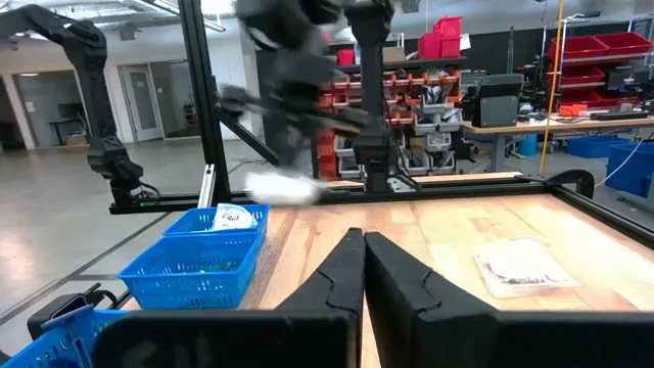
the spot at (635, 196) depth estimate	7.9 feet
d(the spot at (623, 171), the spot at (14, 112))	23.9 feet
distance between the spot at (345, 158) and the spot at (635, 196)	7.0 feet
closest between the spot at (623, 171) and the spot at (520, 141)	The spot at (623, 171)
